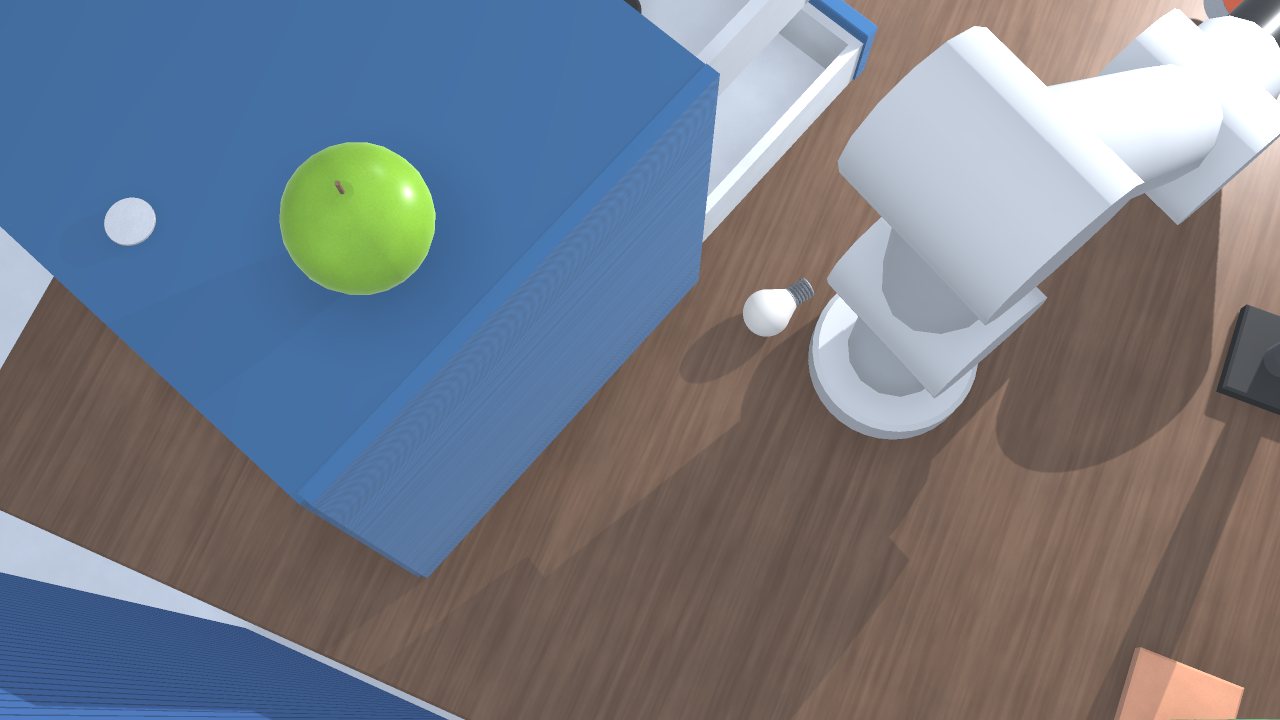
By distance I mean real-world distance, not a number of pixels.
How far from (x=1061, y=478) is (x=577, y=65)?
0.503 metres

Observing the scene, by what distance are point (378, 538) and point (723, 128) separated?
446mm

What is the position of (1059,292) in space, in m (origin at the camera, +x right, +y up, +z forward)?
(0.322, 0.052, 1.001)

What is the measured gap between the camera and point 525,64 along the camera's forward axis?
2.255 ft

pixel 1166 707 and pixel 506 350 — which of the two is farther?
pixel 1166 707

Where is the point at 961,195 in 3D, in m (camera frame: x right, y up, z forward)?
(0.138, 0.071, 0.561)

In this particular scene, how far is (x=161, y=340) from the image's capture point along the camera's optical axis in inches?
25.55

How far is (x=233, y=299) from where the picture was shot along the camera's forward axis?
2.146ft

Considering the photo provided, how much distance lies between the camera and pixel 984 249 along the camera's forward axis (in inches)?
22.14

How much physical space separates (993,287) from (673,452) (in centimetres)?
43.6

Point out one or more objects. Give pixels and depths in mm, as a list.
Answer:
- coin (130, 221): 664 mm

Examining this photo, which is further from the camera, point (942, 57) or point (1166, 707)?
point (1166, 707)

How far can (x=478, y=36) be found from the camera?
692mm

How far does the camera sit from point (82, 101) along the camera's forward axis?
684 millimetres

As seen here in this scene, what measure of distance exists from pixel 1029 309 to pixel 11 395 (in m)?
0.740

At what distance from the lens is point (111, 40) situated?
2.275 feet

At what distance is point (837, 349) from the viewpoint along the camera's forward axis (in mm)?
955

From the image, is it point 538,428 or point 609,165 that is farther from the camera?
point 538,428
